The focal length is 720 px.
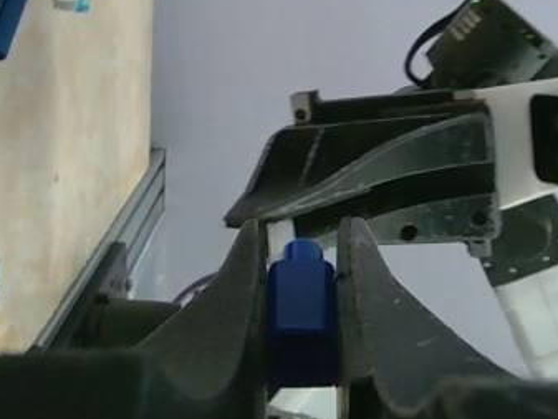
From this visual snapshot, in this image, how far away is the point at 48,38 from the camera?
394mm

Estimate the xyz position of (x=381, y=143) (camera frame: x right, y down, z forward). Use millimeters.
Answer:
(46, -30, 320)

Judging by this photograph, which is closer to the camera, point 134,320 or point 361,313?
point 361,313

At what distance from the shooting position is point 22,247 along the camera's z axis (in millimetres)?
391

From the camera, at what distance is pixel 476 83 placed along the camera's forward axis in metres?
0.39

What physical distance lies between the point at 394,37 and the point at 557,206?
14.60 inches

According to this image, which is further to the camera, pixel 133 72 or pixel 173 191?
pixel 173 191

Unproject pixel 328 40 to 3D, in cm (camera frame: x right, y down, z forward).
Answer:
(5.2, -17.8, 74.0)

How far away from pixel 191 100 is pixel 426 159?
1.626 feet

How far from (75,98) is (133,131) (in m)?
0.18

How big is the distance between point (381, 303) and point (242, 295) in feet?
0.06

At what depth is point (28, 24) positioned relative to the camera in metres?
0.36

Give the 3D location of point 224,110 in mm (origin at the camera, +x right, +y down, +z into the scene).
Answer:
(-59, -109, 771)

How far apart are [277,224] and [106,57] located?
0.963 feet

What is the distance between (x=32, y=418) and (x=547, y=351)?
1.609ft

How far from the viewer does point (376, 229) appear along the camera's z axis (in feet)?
1.02

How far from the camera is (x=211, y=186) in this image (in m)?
0.81

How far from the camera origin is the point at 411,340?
86 millimetres

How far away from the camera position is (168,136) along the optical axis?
784 millimetres

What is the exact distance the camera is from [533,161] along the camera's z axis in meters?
0.33

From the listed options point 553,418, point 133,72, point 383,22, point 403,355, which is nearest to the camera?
point 553,418

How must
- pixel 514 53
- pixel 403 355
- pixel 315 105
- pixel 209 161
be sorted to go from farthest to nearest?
pixel 209 161 → pixel 514 53 → pixel 315 105 → pixel 403 355

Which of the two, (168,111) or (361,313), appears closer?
(361,313)
